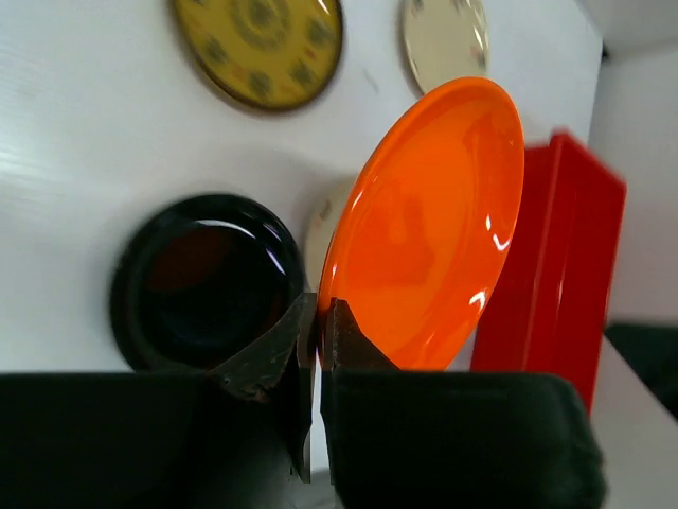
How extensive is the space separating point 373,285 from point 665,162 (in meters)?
0.790

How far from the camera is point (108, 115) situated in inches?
10.18

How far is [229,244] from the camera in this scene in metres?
0.316

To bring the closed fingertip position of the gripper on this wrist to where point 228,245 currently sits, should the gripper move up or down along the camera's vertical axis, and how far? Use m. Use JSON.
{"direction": "up", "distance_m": 0.026}

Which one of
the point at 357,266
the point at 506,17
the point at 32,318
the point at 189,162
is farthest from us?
the point at 506,17

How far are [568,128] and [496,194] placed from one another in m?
0.615

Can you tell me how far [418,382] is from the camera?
0.034m

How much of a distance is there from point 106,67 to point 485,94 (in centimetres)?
22.7

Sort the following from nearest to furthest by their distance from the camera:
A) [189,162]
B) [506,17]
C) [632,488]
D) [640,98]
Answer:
[189,162] → [506,17] → [632,488] → [640,98]

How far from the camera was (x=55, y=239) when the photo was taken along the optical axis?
0.247 m

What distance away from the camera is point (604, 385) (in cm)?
73.6

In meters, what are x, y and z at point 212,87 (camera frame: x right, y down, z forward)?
(-0.092, -0.124, 0.300)

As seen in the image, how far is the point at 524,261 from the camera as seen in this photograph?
52.3 centimetres

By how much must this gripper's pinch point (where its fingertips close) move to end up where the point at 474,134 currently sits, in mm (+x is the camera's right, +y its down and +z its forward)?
(66, -72, 36)

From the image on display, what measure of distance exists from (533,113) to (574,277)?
0.969 ft

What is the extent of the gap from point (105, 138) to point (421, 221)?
207mm

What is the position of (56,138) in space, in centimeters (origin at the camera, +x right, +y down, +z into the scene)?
(-16.6, -7.1, 24.3)

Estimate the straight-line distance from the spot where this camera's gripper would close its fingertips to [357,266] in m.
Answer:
0.021

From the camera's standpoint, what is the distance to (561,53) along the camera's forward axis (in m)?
0.661

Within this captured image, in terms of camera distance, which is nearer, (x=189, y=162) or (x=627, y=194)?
(x=189, y=162)

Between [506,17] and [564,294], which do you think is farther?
[564,294]

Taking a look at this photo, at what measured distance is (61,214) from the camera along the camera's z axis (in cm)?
24.8

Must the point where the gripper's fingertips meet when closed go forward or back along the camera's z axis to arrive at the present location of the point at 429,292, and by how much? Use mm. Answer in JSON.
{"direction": "forward", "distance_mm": 52}

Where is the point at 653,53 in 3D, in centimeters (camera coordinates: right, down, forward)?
(56.8, -37.0, 74.5)

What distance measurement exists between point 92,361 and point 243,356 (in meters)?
0.231

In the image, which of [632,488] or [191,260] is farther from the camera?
[632,488]

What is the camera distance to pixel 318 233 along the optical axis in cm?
37.5
